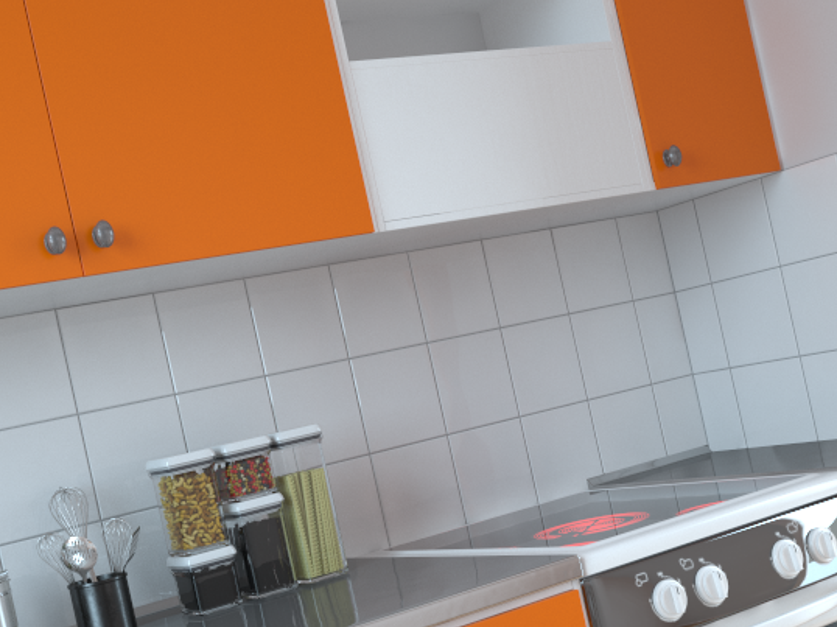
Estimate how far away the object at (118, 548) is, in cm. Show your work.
Edges: (120, 516), (123, 572)
Real span: about 8.7 cm
Span in the image = sqrt((123 - 120)^2 + (572 - 516)^2) = 56 px
Focal length: about 1380 px
Depth = focal length * real span / span in the image = 1380 * 8.7 / 56 = 214.4 cm
